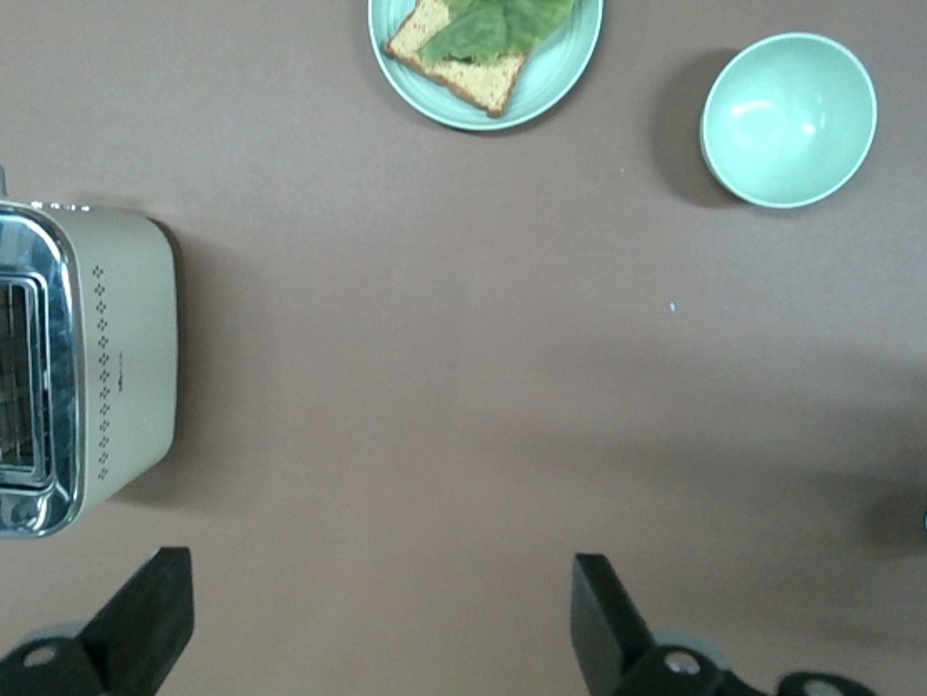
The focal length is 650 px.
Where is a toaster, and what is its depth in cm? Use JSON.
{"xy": [60, 291], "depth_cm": 44.9}
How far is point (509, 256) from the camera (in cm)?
59.8
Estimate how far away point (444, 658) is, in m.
0.666
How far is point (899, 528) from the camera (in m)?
0.611
